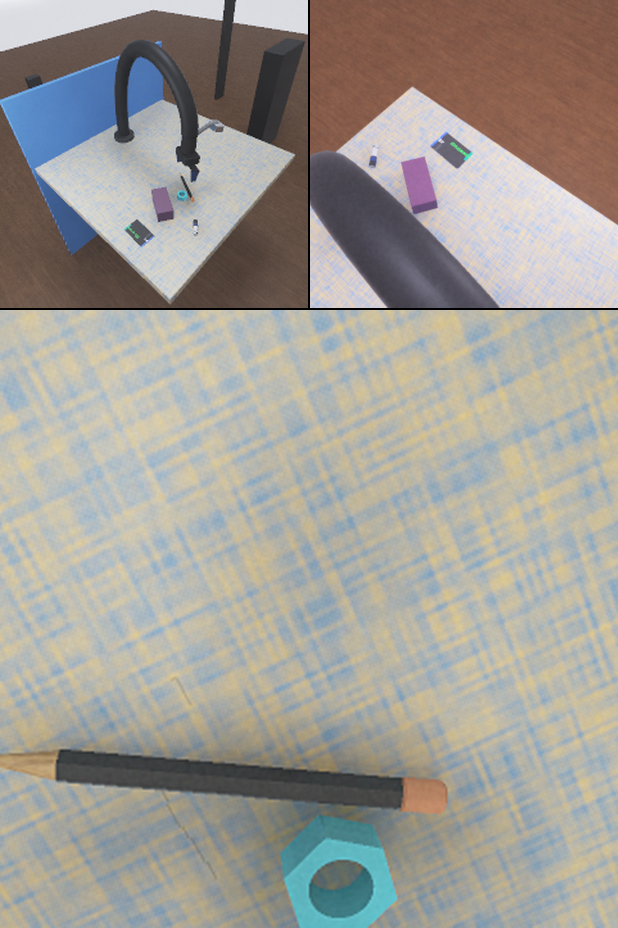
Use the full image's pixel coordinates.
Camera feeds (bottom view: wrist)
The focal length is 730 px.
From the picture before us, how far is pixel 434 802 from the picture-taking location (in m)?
0.229

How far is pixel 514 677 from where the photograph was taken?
236mm

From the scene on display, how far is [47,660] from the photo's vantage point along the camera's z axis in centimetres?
21.8

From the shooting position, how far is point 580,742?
242mm

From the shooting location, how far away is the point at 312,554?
0.222 metres

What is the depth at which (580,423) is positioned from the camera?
22.4 centimetres

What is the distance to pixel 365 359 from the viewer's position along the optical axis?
8.41 inches

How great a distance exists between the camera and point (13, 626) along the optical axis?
215 mm

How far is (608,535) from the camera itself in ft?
0.757
